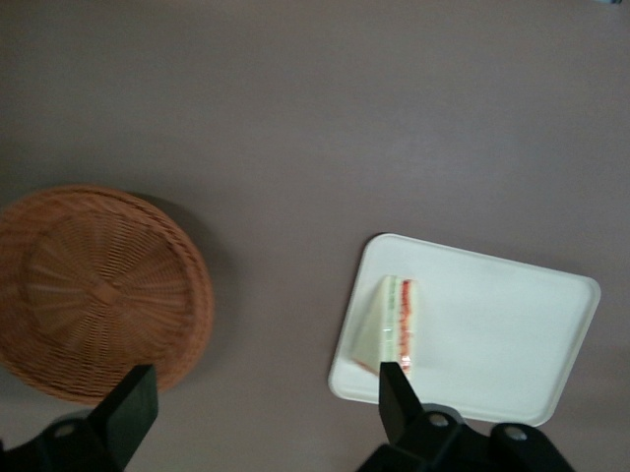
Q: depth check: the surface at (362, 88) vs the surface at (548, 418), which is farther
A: The surface at (548, 418).
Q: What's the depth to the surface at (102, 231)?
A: Approx. 49.5 cm.
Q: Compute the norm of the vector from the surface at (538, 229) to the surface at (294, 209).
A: Approx. 35.9 cm.
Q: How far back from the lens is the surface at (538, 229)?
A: Approx. 55.9 cm.
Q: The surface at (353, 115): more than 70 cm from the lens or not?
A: No.
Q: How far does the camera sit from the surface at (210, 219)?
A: Approx. 51.7 cm.
